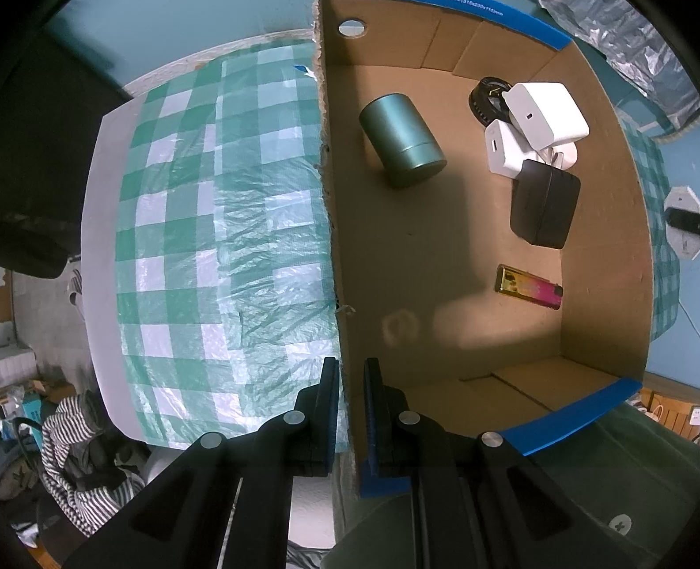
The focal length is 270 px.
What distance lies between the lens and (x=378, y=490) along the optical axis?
89 millimetres

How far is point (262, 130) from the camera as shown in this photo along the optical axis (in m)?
0.20

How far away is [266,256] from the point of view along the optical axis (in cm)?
19.7

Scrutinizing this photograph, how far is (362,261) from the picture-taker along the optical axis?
0.20 metres

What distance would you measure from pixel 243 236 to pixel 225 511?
7.28 inches

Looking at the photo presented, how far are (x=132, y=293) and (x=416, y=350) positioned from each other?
256 mm

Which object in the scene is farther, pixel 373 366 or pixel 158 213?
pixel 158 213

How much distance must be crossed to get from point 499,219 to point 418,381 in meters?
0.15

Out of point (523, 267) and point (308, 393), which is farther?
point (523, 267)

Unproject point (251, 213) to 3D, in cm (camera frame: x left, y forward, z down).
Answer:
(7.7, 19.6, -5.6)

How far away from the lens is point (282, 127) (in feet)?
0.64

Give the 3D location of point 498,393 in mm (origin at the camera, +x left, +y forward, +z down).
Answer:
(-111, 167, 80)

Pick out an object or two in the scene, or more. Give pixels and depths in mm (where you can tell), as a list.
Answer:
- striped garment (80,443)
- cardboard box (615,244)
- black case (544,209): 159 mm
- iridescent lighter (529,286): 198 mm
- black ring (484,100)
- green metal can (401,136): 160 mm

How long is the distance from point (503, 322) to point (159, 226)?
31.1cm

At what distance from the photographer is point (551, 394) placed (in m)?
0.14

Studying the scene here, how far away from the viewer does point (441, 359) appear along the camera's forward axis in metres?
0.20

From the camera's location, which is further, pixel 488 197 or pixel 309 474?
pixel 488 197

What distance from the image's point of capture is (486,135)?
199mm
